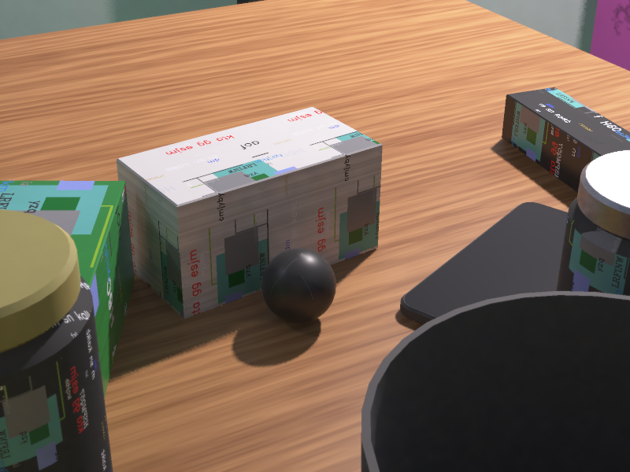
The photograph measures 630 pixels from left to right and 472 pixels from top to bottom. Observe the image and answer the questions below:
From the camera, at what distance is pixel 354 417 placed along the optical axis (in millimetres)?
479

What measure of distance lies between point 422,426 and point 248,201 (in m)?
0.187

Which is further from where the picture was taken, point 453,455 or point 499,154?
point 499,154

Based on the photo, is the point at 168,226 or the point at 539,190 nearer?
the point at 168,226

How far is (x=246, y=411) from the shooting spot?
0.482 metres

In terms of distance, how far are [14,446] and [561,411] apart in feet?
0.739

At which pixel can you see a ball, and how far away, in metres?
[298, 285], 0.522 metres

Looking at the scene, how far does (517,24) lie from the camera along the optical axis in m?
1.001

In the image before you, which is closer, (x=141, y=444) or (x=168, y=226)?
(x=141, y=444)

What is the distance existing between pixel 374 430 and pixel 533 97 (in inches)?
17.54

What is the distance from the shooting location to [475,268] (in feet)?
1.907

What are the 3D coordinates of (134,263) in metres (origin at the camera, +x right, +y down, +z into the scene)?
(-0.104, 0.016, 0.585)

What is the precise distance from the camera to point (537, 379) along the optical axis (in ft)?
1.363

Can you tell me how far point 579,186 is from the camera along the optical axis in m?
0.445

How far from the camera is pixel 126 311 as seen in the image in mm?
551

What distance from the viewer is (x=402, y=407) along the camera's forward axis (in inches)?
14.93

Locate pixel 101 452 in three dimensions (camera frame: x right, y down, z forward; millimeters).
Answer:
(-73, 74, 346)

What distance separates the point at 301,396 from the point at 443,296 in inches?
4.32
